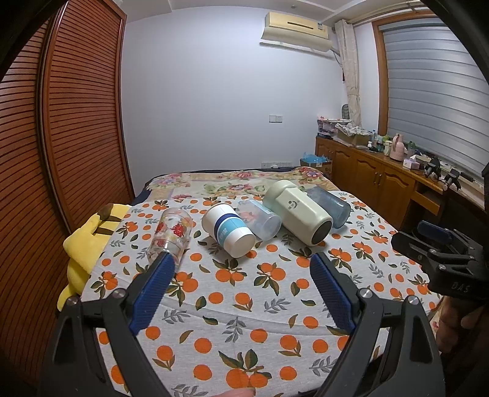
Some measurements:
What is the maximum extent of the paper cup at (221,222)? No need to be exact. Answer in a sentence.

The maximum extent of the paper cup at (221,222) is roughly 0.10 m.

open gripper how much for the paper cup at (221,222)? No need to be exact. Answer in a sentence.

The breadth of the paper cup at (221,222) is about 0.05 m.

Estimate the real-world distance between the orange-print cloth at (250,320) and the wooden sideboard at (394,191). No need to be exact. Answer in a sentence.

The straight-line distance between the orange-print cloth at (250,320) and the wooden sideboard at (394,191) is 1.55 m.

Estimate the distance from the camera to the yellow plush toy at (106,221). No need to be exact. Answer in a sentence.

From the viewpoint of this photo, the yellow plush toy at (106,221) is 0.53 m away.

